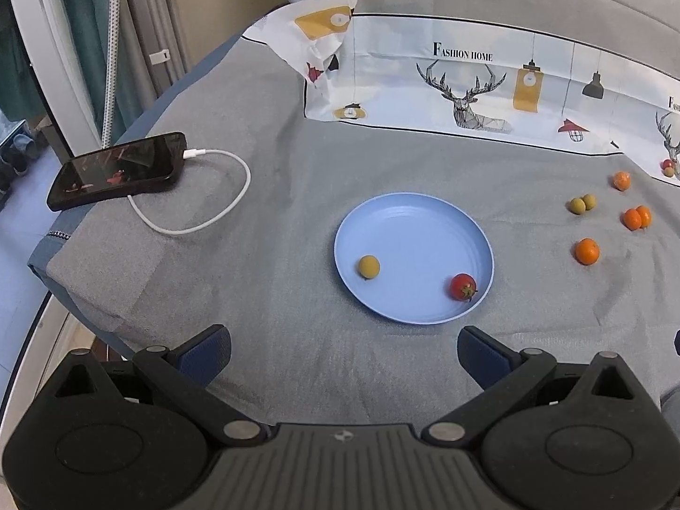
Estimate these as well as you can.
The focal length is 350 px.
**Quick one: the phone near (149, 164) or the tomato near (462, 285), which is farther out from the camera?**
The tomato.

**would the blue plate near (422, 240) be more than 40 centimeters across
(Y/N)**
N.

